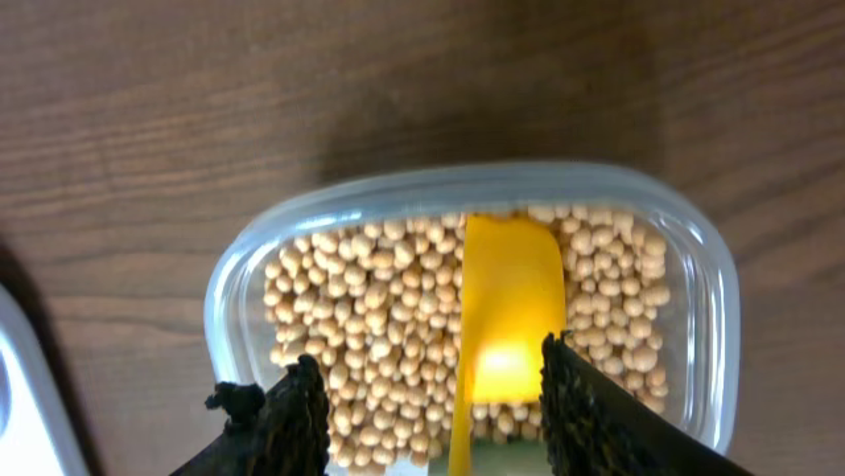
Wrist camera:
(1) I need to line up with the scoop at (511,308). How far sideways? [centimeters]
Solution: 2.9 cm right
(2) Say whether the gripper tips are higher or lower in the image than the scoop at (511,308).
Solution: lower
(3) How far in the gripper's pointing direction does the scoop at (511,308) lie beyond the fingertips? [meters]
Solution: 0.039 m
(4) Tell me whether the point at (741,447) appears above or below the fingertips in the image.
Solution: below
